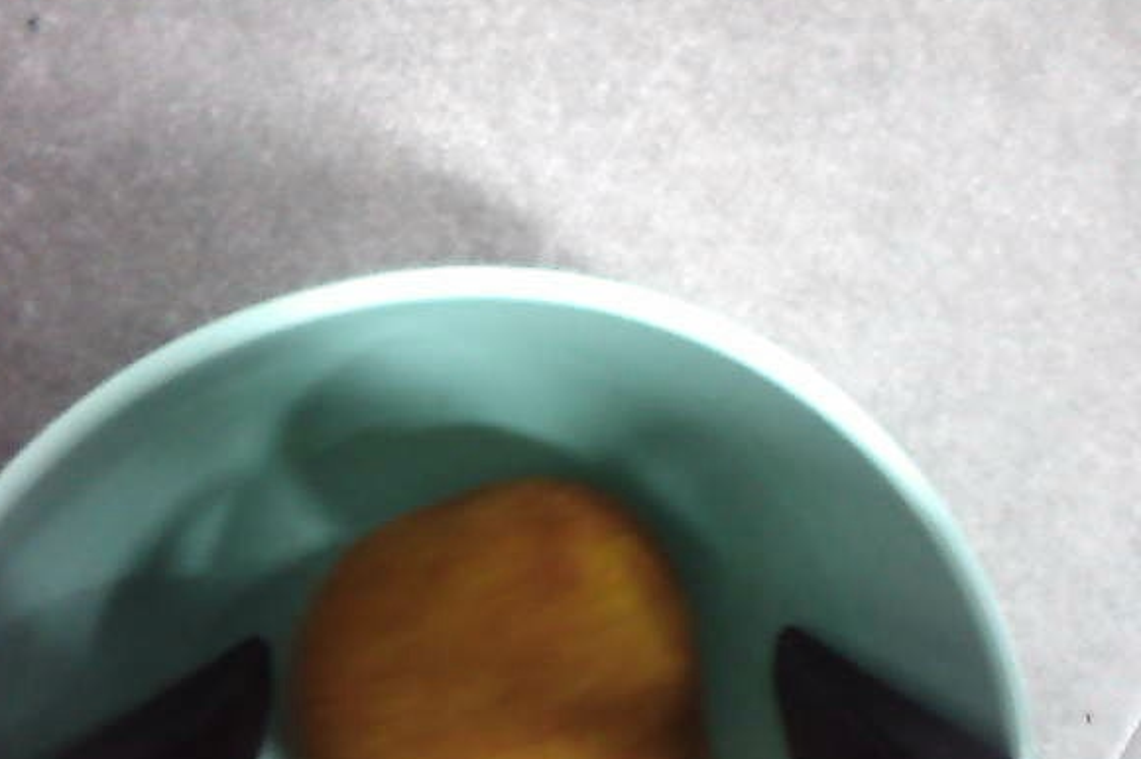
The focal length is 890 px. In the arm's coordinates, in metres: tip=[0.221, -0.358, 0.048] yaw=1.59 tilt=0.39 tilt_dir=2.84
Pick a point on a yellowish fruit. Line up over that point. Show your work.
Yellowish fruit: at (508, 700)
Going straight down, the gripper lands at: (533, 658)
Offset right in the image ≈ -0.006 m
Offset up in the image ≈ 0.000 m
Image right, in the arm's axes = (cos(yaw), sin(yaw)) = (cos(1.59), sin(1.59)) = (-0.019, 1.000)
Image up, in the arm's axes = (-sin(yaw), cos(yaw)) = (-1.000, -0.019)
Move = offset right × image right + offset up × image up = -0.006 × (-0.019, 1.000) + 0.000 × (-1.000, -0.019) = (0.000, -0.006) m
New position = tip + move = (0.221, -0.358) + (0.000, -0.006) = (0.221, -0.364) m
Distance to move = √(0.000² + (-0.006)²) = 0.006 m
Already lined up (within 0.02 m)? 0.006 < 0.02, so yes
